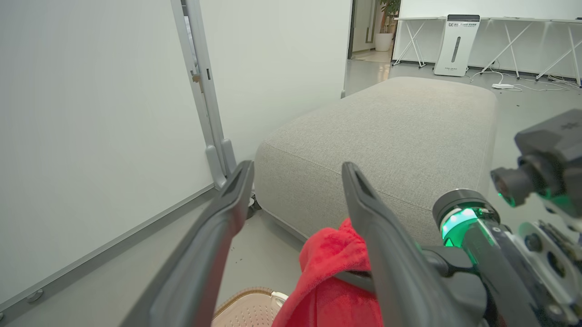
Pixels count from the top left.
If I'm looking through this camera, how far away is the clothing at column 327, row 268 (millimeters)? Number only. 108
distance camera the seat at column 386, row 132
[millimeters] Number only. 566
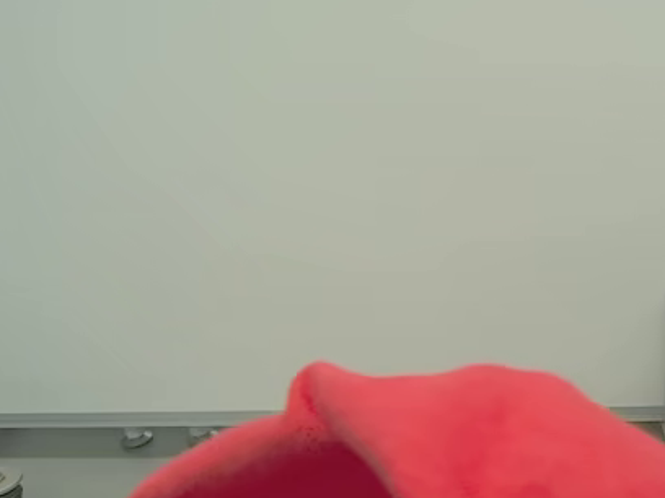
If I'm looking through this camera, how far away is the fabric at column 480, row 484 (millimeters)? Number only. 80
distance camera the spot at pixel column 419, row 495
[millimeters] Number only. 78
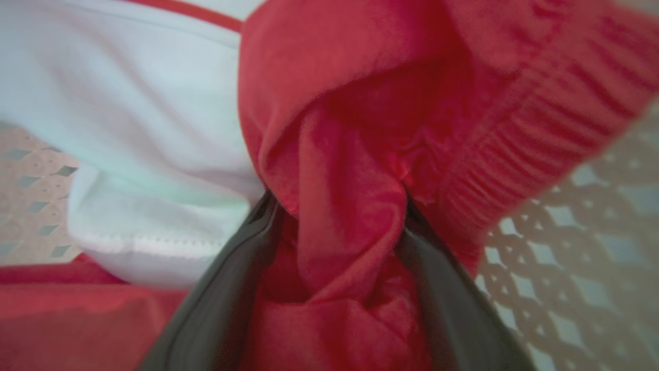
If I'm looking through this camera, how far away is the spot at pixel column 59, row 242 (millimeters)? Number only. 108
